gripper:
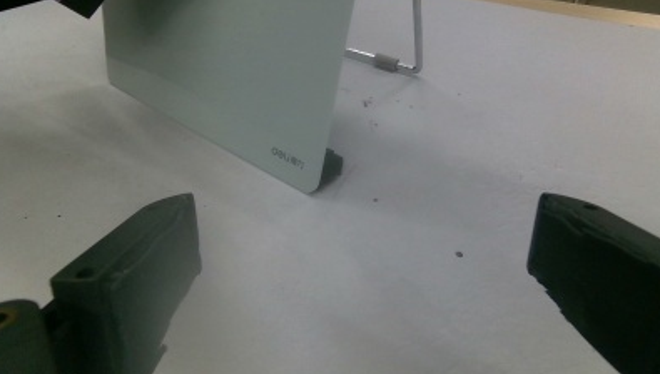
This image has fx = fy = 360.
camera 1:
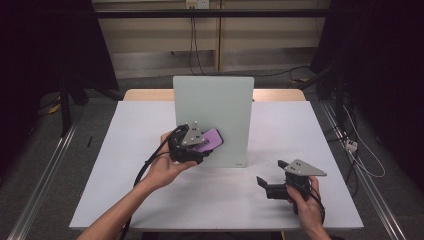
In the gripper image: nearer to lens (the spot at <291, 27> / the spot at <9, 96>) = The spot at <291, 27>.
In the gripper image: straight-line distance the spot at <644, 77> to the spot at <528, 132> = 118 millimetres.
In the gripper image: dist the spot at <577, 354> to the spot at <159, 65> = 261 millimetres.
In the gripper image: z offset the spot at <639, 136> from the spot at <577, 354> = 85 millimetres.
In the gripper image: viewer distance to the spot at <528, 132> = 215 millimetres.
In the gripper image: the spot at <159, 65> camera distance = 233 millimetres.
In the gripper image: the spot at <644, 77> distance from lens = 253 millimetres.
